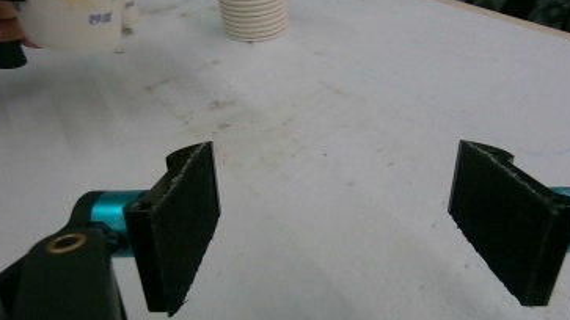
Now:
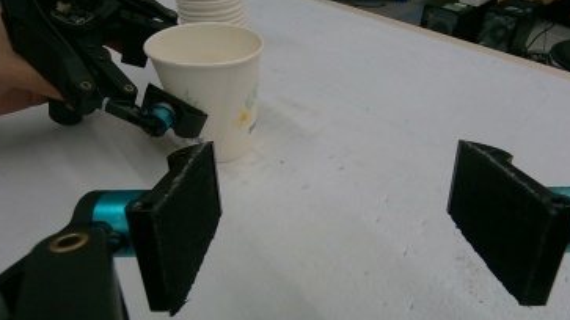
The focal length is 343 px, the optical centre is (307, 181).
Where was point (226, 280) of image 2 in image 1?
[265, 285]
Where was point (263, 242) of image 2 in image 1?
[304, 244]
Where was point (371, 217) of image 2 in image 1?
[425, 221]
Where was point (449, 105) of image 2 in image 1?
[512, 95]
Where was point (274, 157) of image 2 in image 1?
[316, 149]
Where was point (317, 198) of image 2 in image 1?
[365, 197]
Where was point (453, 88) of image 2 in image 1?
[515, 75]
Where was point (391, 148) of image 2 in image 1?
[446, 142]
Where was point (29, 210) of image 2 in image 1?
[63, 198]
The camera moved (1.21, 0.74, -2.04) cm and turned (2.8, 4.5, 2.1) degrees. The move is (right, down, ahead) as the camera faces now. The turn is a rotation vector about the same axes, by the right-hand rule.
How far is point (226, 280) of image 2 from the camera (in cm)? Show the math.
Same point in image 1: (265, 285)
Lens distortion: small
Without the rotation = (265, 285) rotated by (-2.8, -4.5, -2.1) degrees = (241, 307)
Shift in y = 307 − 280 = 27 px
Pixels from centre = 307 − 181 = 126 px
Depth = (focal length × move down − pixels from centre × move ahead) ÷ shift = (343 × 0.74 − 126 × (-2.04)) ÷ 27 = (253.82 − (-257.04)) ÷ 27 = 510.86 ÷ 27 = 18.9 cm
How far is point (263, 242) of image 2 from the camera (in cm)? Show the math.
Same point in image 1: (304, 244)
Lens distortion: small
Without the rotation = (304, 244) rotated by (-2.8, -4.5, -2.1) degrees = (279, 262)
Shift in y = 262 − 242 = 20 px
Pixels from centre = 262 − 181 = 81 px
Depth = (focal length × move down − pixels from centre × move ahead) ÷ shift = (343 × 0.74 − 81 × (-2.04)) ÷ 20 = (253.82 − (-165.24)) ÷ 20 = 419.06 ÷ 20 = 21.0 cm
